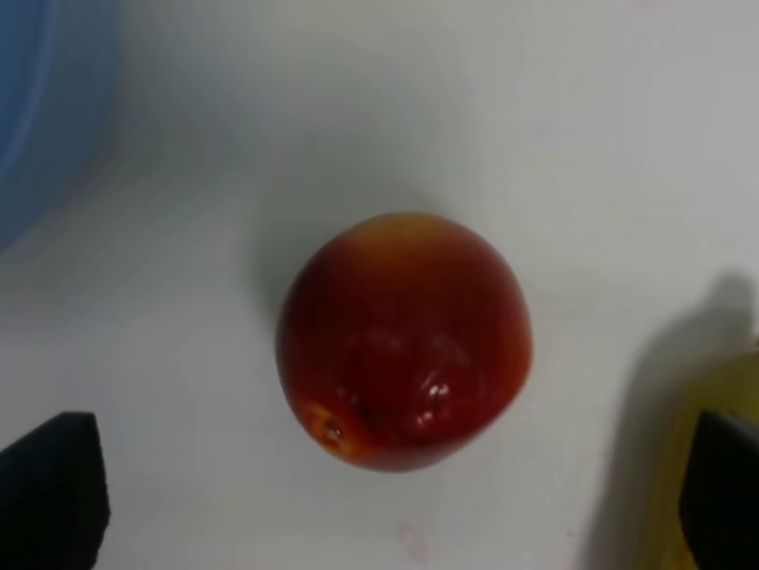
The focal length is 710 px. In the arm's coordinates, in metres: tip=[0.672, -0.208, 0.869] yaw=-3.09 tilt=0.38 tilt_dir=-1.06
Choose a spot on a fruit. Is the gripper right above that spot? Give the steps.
Fruit: at (403, 342)
Spot straight below the gripper: (436, 399)
Error right in the picture ~ -0.008 m
Error up in the picture ~ 0.013 m
Picture right, in the arm's axes = (cos(yaw), sin(yaw)) = (cos(-3.09), sin(-3.09)) = (-0.999, -0.052)
Picture up, in the arm's axes = (-sin(yaw), cos(yaw)) = (0.052, -0.999)
Move = error right * picture right + error up * picture up = -0.008 * (-0.999, -0.052) + 0.013 * (0.052, -0.999) = (0.009, -0.013) m
Target = tip + move = (0.672, -0.208) + (0.009, -0.013) = (0.681, -0.221) m
Length of the move = sqrt(0.009**2 + (-0.013)**2) = 0.016 m
Lined up (within 0.02 m)? 0.016 < 0.02, so yes
